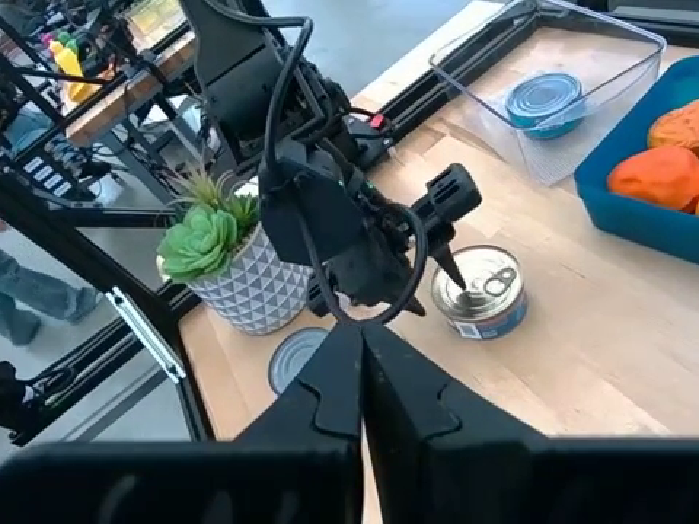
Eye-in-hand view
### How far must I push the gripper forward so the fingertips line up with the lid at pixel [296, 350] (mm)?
352 millimeters

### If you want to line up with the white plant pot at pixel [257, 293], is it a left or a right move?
Left

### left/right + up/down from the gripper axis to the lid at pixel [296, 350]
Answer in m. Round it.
Left: 0.04 meters / down: 0.22 meters

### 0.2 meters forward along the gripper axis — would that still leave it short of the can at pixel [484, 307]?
Yep

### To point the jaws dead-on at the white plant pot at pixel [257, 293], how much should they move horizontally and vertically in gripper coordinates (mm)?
Left: 81 millimeters / down: 170 millimeters

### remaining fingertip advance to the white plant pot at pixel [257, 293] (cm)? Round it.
40 centimeters

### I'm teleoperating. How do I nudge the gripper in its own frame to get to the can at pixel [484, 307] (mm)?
Right: 138 millimeters / down: 134 millimeters / forward: 286 millimeters

